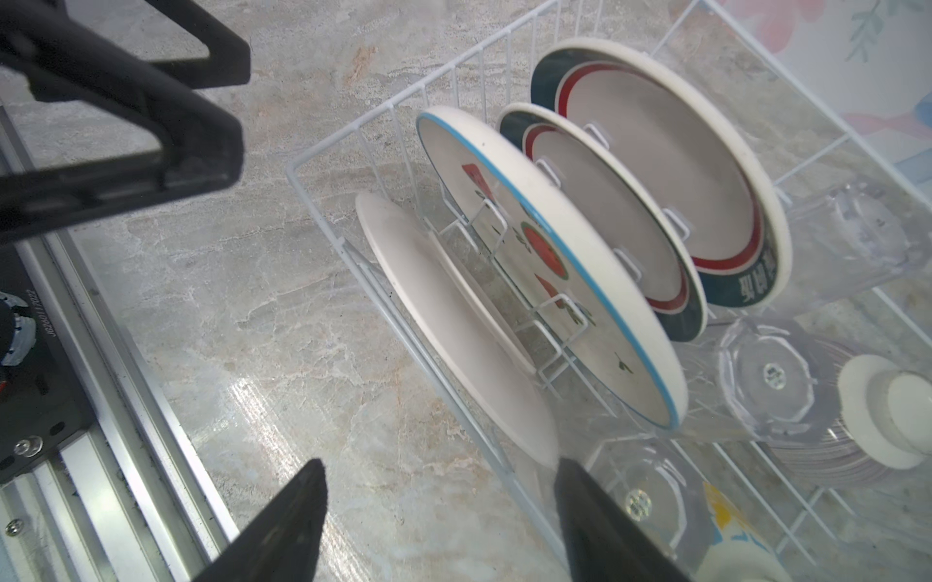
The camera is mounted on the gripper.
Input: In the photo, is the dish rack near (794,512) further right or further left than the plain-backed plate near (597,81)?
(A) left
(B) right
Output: (B) right
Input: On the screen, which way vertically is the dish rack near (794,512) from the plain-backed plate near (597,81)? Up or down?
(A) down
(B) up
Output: (A) down
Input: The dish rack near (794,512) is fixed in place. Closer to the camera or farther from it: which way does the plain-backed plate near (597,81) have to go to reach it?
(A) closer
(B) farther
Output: (B) farther
